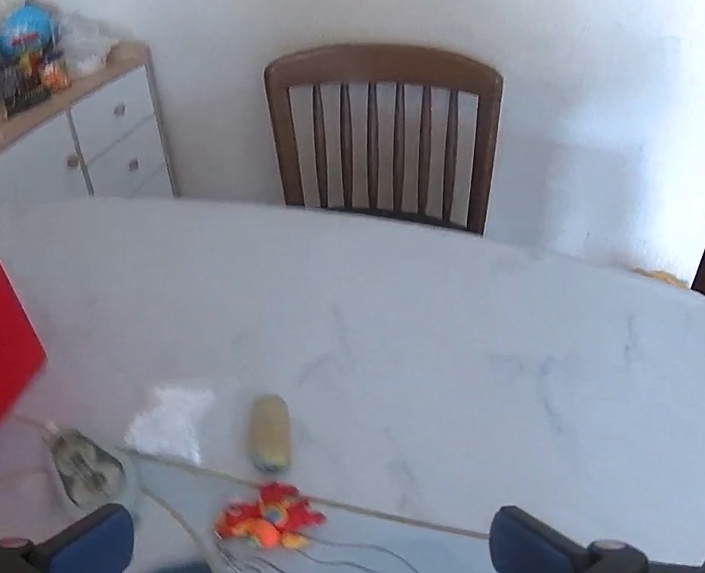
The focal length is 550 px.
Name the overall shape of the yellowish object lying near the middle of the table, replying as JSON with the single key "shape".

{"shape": "cylindrical"}

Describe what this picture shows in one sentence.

A white marbled table holds a yellowish item, a bright red and orange ornament with strings and a few other things, with a brown wooden chair and a white cabinet with items on top behind it.

How far would I have to move to get from the wooden chair at (384, 131) to the spot at (271, 515) in a straight line? Roughly is fine.

Close to 958mm.

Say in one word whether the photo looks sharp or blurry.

Blurry

